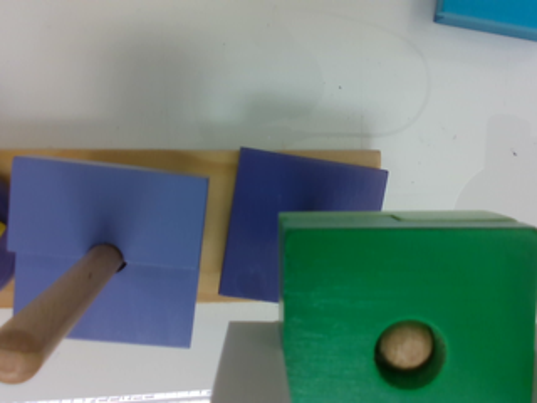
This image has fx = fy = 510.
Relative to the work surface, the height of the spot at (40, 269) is 85mm.
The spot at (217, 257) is 20mm above the work surface.
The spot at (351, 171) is 35mm above the work surface.
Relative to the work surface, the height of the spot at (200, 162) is 17mm.
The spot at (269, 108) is 0mm above the work surface.
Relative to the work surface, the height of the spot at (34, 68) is 0mm.
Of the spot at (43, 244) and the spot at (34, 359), the spot at (34, 359) is higher.
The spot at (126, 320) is 78mm above the work surface.
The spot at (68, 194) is 89mm above the work surface.
